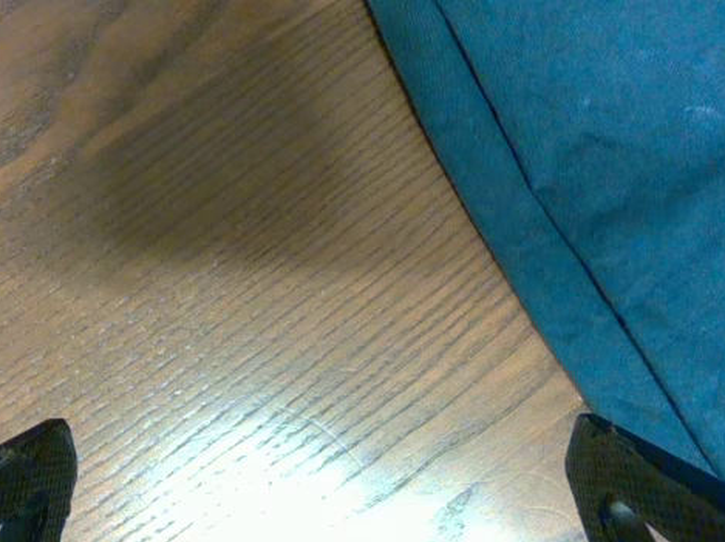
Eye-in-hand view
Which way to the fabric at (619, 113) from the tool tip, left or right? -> right
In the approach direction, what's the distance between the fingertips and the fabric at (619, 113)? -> 11.8 centimeters
